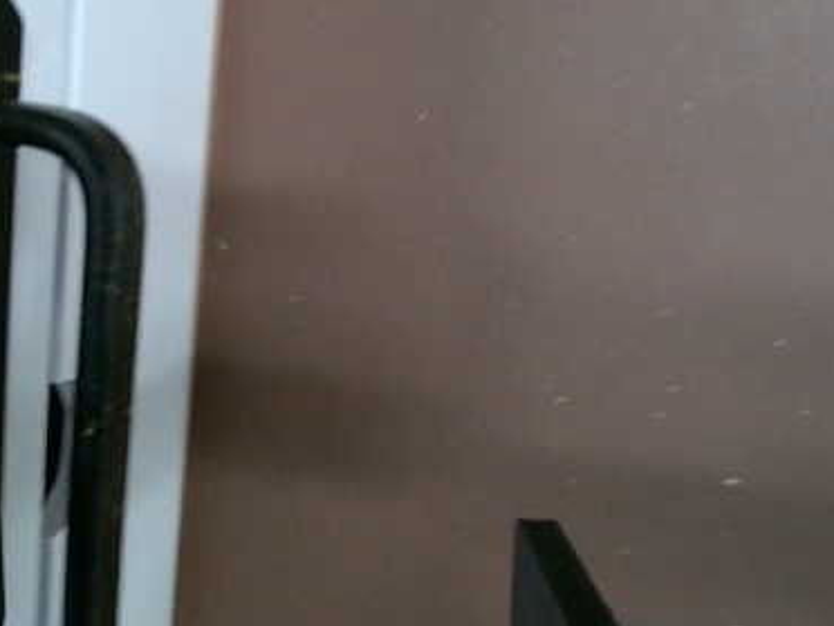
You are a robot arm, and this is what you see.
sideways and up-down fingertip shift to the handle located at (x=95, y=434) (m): left: 0.025, up: 0.033
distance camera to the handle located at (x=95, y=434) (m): 0.140
